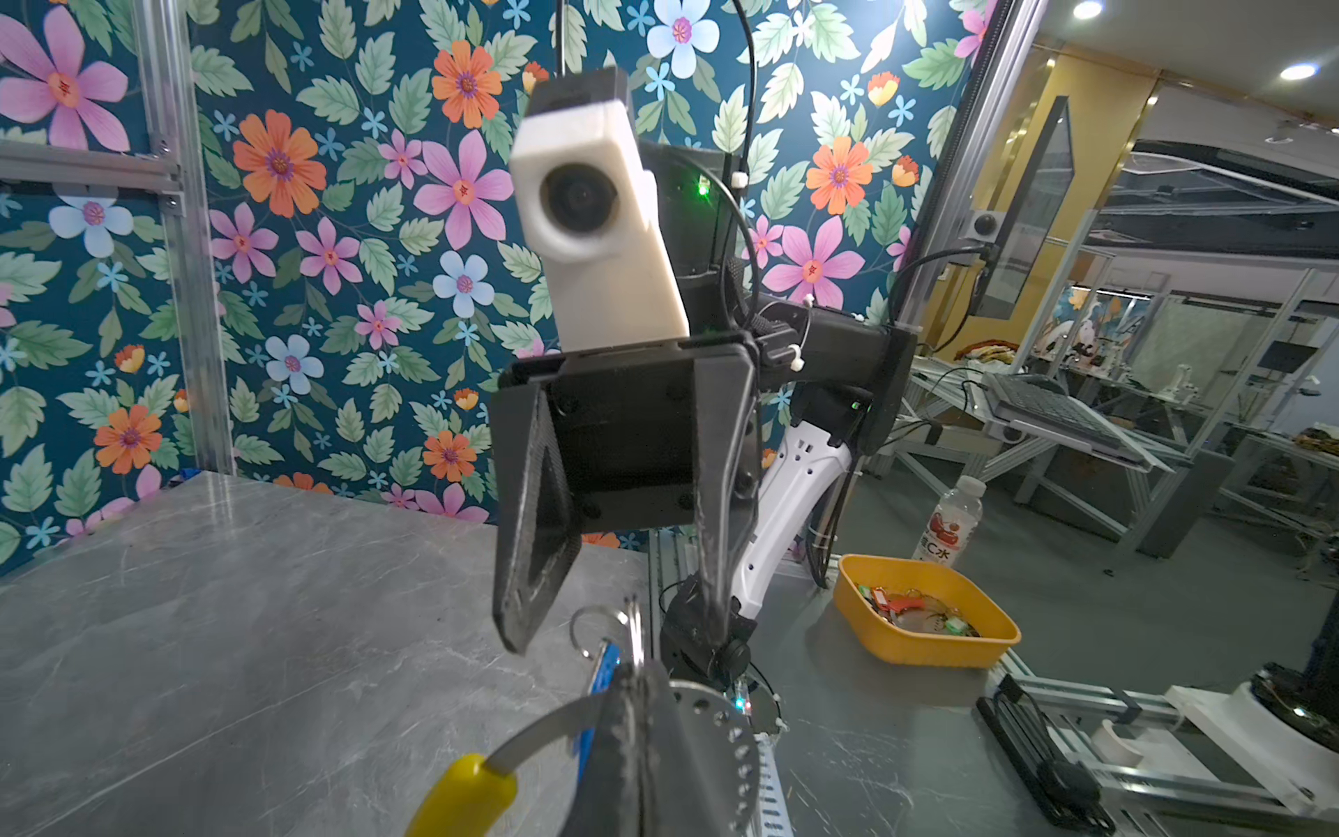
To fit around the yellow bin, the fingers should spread 255 millimetres.
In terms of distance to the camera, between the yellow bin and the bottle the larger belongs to the bottle.
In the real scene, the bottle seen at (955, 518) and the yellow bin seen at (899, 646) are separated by 293 millimetres, point to point.
